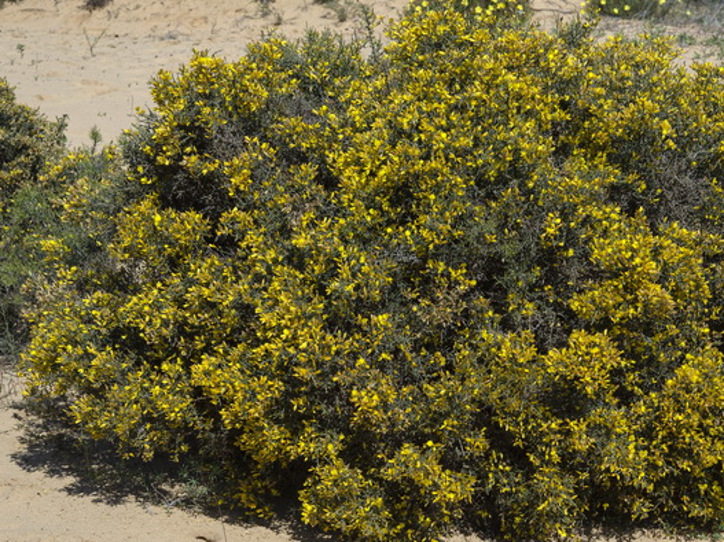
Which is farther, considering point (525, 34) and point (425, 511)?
point (525, 34)

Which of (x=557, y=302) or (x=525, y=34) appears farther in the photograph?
(x=525, y=34)

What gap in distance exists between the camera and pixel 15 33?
38.3ft

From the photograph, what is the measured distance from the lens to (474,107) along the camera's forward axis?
456cm

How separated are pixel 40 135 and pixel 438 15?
304 centimetres

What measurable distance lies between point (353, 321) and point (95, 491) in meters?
1.47

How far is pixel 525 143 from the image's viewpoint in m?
4.31

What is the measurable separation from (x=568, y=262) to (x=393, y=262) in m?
0.71

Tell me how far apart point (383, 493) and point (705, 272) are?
156cm

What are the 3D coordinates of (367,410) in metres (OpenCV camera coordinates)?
(0.02, 0.51, 3.90)

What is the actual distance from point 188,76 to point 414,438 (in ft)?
6.37

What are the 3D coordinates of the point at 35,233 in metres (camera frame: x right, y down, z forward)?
(-1.81, -0.20, 5.93)

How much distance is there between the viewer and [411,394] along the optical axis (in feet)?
13.3

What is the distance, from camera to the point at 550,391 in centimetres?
408

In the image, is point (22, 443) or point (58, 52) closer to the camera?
point (22, 443)

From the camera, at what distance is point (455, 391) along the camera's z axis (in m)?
4.00

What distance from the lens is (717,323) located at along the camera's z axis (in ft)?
14.0

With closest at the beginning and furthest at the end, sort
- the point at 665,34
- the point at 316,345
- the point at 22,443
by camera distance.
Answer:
the point at 316,345 < the point at 22,443 < the point at 665,34

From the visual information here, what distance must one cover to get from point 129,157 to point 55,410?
1.32m

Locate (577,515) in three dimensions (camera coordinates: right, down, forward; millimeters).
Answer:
(869, 986, 4251)

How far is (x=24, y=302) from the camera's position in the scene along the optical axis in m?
5.77

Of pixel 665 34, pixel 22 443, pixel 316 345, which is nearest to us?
pixel 316 345

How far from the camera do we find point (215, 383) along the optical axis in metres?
4.05
